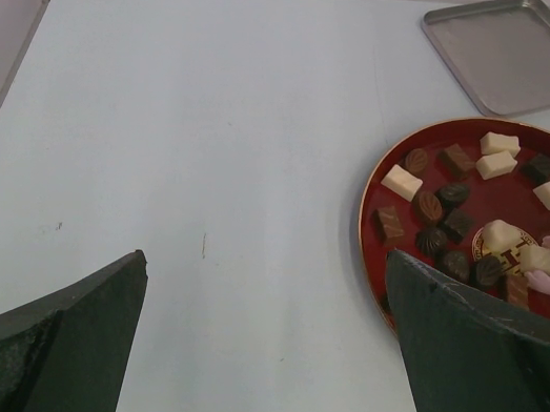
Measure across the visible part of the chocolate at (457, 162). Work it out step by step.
Physical span ≈ 3.5 cm
Opposite edges: (444, 148), (467, 172)
Span in the image = √((467 - 444)² + (172 - 148)²) = 33 px
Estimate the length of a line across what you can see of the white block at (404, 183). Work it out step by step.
Physical span ≈ 3.3 cm
Opposite edges: (388, 173), (417, 191)
Span in the image = √((417 - 388)² + (191 - 173)²) = 34 px
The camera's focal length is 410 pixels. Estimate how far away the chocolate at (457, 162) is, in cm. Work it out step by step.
Distance = focal length × physical span / span in the image = 410 × 3.5 / 33 = 43.5 cm
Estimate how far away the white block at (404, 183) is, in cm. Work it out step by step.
Distance = focal length × physical span / span in the image = 410 × 3.3 / 34 = 39.8 cm
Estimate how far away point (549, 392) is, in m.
0.063
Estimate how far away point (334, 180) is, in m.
0.426
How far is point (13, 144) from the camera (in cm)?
43.1
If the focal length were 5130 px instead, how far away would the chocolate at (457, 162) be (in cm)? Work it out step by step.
Distance = focal length × physical span / span in the image = 5130 × 3.5 / 33 = 544.1 cm
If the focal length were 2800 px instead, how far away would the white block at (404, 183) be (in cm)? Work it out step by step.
Distance = focal length × physical span / span in the image = 2800 × 3.3 / 34 = 271.8 cm
